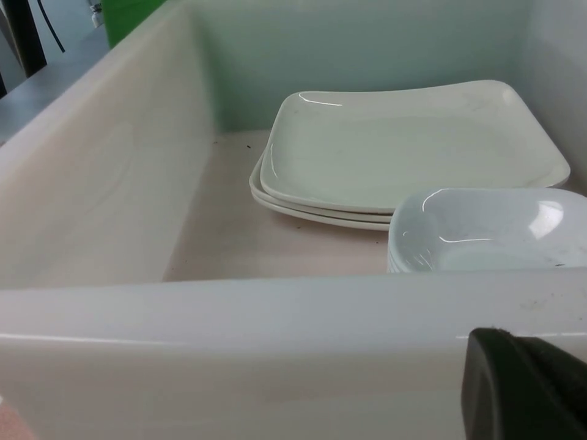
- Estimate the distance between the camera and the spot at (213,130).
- Around 59.5 cm
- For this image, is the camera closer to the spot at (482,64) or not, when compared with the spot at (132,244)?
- No
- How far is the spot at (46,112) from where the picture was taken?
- Around 30.9 cm
